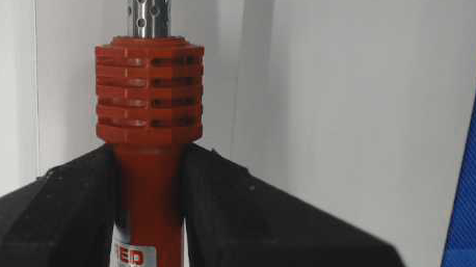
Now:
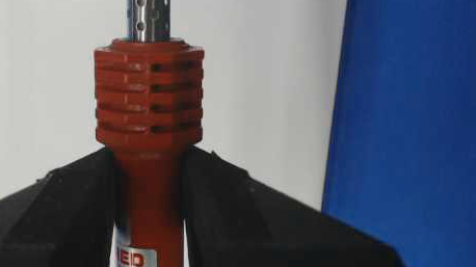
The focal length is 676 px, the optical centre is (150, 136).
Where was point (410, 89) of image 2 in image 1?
out of view
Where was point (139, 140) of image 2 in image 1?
moved
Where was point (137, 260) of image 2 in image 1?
moved
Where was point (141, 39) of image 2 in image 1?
moved
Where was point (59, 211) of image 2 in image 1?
on the gripper
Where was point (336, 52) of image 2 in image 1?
out of view
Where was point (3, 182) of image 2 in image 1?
out of view
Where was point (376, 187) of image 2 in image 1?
out of view
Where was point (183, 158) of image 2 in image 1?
on the gripper
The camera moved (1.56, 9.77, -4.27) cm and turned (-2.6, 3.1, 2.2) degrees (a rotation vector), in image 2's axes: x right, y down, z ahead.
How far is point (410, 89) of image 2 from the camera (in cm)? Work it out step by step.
In image 1: out of view, so can't triangulate
Depth ≈ 31.8 cm
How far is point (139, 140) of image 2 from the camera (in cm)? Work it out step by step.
In image 1: it moved, so can't triangulate
Depth ≈ 14.7 cm
